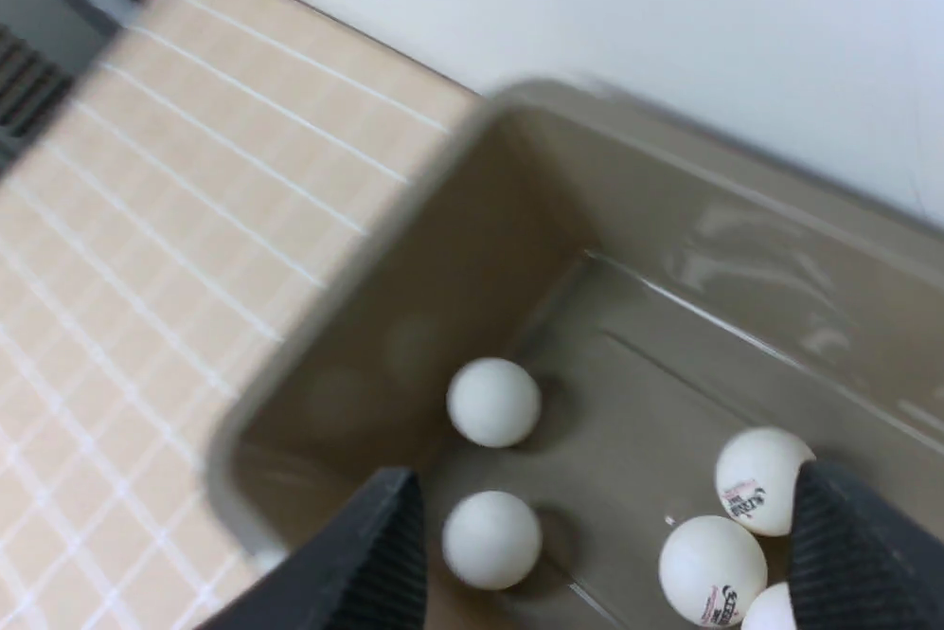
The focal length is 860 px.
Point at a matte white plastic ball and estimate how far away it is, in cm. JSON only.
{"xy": [711, 560], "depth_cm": 31.4}
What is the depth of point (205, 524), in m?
0.454
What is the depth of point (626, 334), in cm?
41.1
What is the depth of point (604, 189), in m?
0.382
